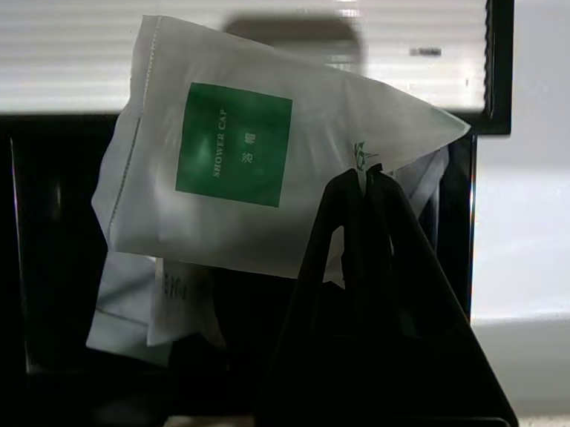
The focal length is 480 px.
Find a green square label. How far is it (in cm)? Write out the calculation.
Location: (237, 120)
Edges: (182, 136), (286, 152)
Span in the image = sqrt((286 - 182)^2 + (152 - 136)^2) = 105 px
True span ≈ 3.2 cm
Depth = focal length * true span / span in the image = 480 * 3.2 / 105 = 14.6 cm
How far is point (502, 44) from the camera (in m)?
0.169
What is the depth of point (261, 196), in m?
0.145
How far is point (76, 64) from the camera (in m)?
0.168
